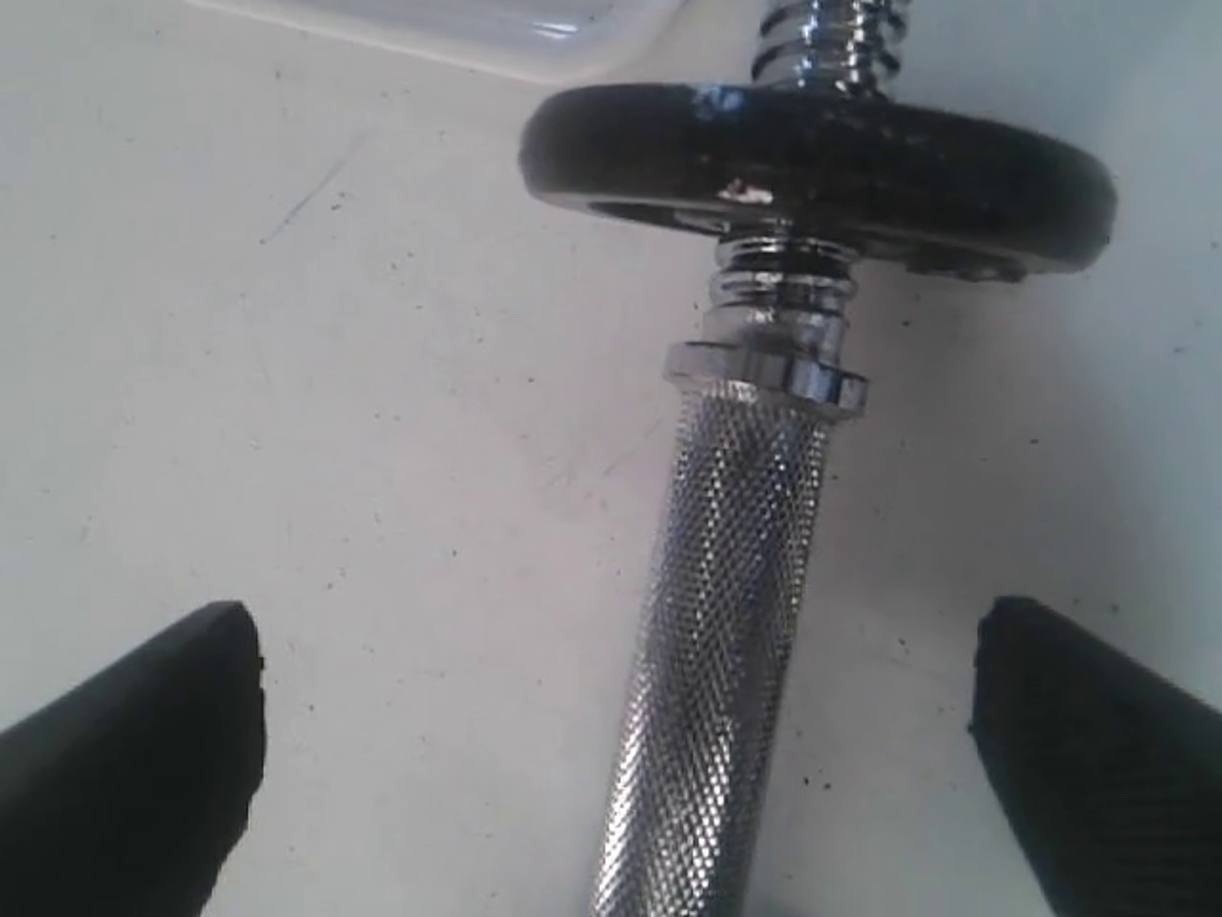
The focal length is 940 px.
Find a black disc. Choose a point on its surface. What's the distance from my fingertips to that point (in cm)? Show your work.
Where the fingertips would meet: at (620, 666), depth: about 12.0 cm
Black disc: at (940, 191), depth: about 11.1 cm
Ahead = object depth - fingertip depth = 11.1 - 12.0 = -0.9 cm
Right of the fingertips: about 3.7 cm
Down from the fingertips: about -5.8 cm
Distance = sqrt(ahead^2 + right^2 + down^2) = sqrt((-0.9)^2 + 3.7^2 + (-5.8)^2) = 6.9 cm
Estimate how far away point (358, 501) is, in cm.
23.0
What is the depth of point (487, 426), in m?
0.218
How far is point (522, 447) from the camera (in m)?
0.213
